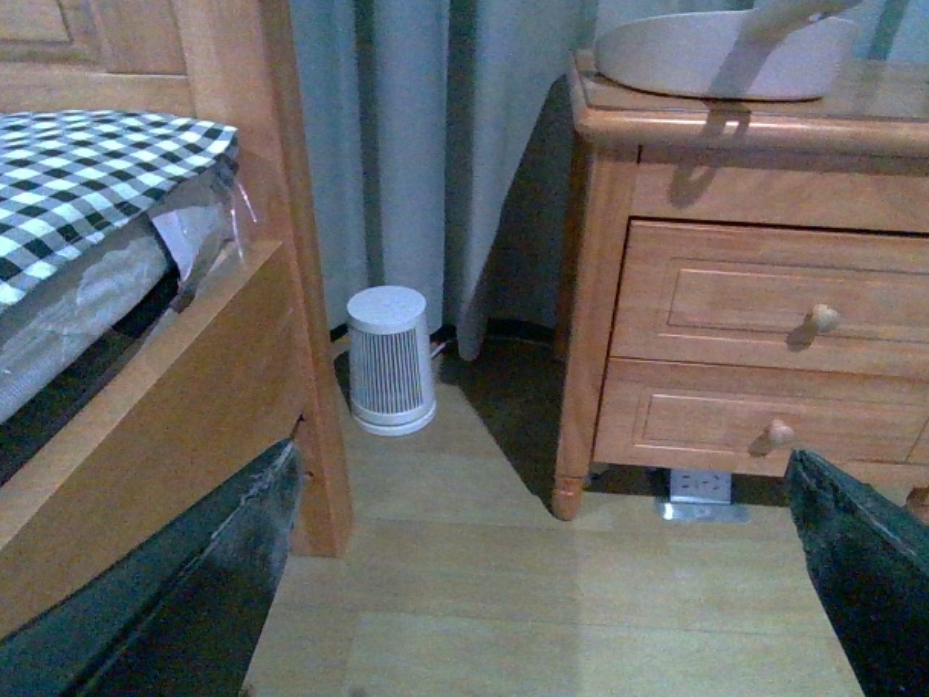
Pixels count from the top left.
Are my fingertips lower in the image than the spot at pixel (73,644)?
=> No
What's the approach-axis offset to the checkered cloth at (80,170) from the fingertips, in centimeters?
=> 26.1
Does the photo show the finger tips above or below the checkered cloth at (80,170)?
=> Below
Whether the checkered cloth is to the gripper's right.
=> No
